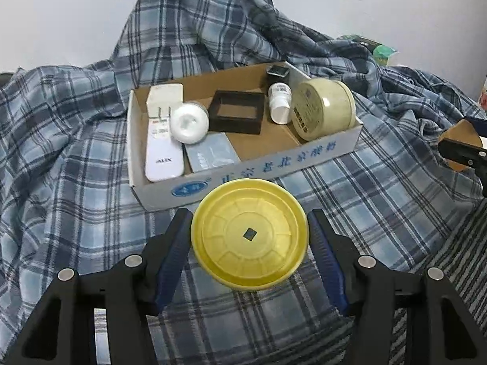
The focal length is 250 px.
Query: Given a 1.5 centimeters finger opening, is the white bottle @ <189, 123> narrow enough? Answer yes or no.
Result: no
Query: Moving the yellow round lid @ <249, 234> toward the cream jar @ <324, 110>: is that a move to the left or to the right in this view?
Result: right
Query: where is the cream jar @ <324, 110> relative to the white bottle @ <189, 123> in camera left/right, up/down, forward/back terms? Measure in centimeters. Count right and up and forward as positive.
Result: 13, 1, 1
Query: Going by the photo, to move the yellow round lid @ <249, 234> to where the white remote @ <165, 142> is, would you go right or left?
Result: left
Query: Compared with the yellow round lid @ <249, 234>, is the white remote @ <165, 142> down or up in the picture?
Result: up
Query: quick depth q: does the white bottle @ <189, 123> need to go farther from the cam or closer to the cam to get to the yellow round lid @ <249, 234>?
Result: closer
